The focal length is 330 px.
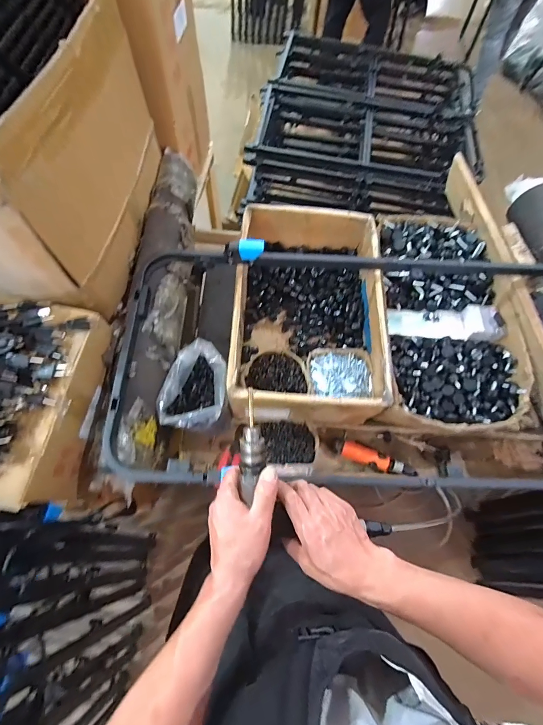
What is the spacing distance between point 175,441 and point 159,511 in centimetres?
68.7

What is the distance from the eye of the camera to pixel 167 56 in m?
0.75

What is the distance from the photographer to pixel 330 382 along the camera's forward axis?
30.41 inches

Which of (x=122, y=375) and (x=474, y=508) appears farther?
(x=474, y=508)

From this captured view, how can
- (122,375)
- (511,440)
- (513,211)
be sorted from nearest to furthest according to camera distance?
(122,375) < (511,440) < (513,211)

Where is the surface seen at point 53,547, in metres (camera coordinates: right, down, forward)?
(-0.395, 0.335, 0.592)

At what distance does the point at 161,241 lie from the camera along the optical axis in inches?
30.63

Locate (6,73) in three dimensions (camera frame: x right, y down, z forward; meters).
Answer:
(-0.363, -0.396, 0.448)

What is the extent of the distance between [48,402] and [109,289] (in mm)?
282

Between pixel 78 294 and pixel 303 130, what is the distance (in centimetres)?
180.6

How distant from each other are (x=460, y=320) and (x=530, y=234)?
377mm

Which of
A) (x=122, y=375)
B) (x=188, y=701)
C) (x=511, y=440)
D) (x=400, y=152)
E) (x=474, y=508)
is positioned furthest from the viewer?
(x=400, y=152)

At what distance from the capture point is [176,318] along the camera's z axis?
2.450ft

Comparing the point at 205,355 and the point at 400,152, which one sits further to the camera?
the point at 400,152

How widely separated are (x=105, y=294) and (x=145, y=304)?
9.3 cm

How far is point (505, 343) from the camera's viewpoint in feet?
2.62

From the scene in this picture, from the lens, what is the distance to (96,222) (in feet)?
2.04

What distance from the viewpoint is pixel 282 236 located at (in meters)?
0.92

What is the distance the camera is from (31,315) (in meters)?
0.57

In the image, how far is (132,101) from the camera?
71.2 cm

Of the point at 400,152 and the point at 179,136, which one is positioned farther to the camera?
the point at 400,152

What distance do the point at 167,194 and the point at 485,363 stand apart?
2.887 feet

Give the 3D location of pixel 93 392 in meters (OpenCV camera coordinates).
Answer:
(-0.349, 0.058, 0.638)
